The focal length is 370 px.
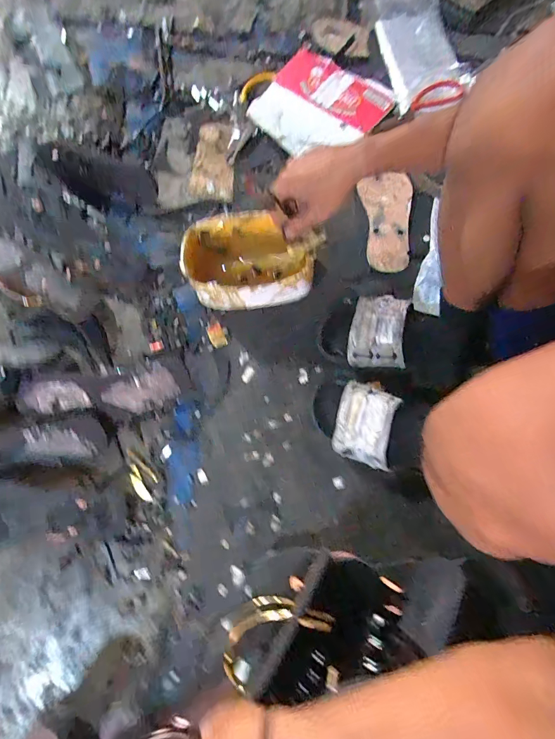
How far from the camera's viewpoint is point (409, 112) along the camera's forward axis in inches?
26.33

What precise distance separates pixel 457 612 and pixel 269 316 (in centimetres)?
48.5

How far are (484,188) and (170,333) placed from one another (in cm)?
49.9

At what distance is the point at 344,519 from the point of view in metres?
0.543

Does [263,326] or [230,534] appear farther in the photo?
[263,326]

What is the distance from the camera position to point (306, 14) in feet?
2.475

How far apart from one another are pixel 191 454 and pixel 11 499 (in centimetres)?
25.7

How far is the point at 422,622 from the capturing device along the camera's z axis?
1.487 ft

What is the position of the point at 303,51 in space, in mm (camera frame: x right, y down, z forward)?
(52, -630, 724)

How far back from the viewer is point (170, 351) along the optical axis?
2.028ft

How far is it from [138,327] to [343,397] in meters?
0.367

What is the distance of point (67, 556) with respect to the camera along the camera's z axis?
0.554 metres

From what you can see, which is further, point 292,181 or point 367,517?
point 367,517

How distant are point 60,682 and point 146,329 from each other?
0.529 m

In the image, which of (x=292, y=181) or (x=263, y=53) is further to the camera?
(x=263, y=53)

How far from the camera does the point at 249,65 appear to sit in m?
0.756

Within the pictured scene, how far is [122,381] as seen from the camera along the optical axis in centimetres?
56.9

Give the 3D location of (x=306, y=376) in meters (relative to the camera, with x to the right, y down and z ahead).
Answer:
(0.047, 0.011, 0.591)

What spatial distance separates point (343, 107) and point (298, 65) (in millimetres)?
130

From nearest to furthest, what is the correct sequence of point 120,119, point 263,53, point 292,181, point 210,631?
1. point 292,181
2. point 210,631
3. point 120,119
4. point 263,53

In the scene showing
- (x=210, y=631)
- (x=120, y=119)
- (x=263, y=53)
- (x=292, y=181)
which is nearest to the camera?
(x=292, y=181)

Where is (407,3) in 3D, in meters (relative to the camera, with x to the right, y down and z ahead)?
(0.261, -0.738, 0.736)

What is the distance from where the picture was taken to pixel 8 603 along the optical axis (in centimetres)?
54.5
